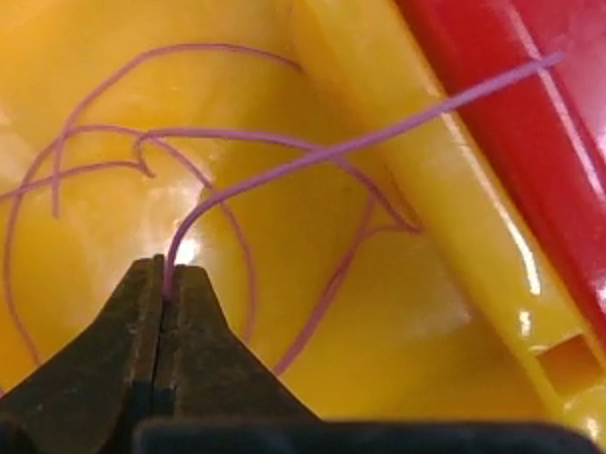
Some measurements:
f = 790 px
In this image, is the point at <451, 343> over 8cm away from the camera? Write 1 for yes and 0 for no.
1
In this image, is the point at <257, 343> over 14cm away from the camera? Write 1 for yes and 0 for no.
1
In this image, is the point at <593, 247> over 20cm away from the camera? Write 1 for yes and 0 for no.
0
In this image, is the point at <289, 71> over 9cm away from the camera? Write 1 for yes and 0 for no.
1
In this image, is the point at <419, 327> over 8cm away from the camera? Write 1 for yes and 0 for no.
1
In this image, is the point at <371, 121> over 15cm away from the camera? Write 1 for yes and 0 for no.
0
